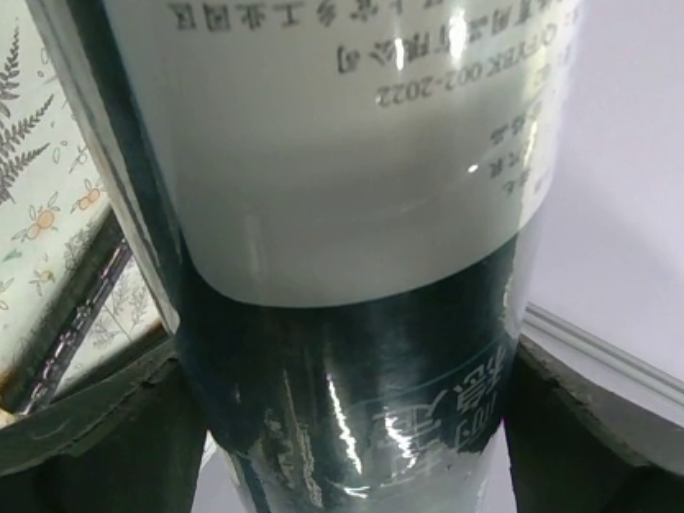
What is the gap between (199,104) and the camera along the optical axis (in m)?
0.064

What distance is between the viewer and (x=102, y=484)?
84 millimetres

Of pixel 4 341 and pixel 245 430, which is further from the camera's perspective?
pixel 4 341

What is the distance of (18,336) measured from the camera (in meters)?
0.406

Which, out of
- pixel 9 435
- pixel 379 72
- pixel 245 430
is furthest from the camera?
pixel 245 430

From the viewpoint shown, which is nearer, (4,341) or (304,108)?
(304,108)

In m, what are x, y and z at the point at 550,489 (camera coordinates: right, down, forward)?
(0.034, 0.038, 0.104)

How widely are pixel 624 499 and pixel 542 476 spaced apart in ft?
0.111

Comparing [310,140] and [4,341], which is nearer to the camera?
[310,140]

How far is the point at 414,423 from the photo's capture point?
0.100 m

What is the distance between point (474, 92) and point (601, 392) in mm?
60

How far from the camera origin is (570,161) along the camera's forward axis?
0.807 metres

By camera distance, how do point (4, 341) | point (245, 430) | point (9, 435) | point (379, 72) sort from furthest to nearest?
point (4, 341) → point (245, 430) → point (9, 435) → point (379, 72)

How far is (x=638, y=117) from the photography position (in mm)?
707

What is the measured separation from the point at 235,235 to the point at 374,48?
0.027 meters

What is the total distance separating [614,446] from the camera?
8.0cm

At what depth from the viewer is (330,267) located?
77 mm

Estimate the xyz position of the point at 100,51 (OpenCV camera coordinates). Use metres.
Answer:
(-0.024, -0.021, 0.064)

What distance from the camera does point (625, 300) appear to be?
93.6 cm

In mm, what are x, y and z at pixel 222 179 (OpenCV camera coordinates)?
(-13, -8, 69)

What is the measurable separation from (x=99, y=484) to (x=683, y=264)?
2.899 feet

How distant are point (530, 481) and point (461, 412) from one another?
2.3 centimetres
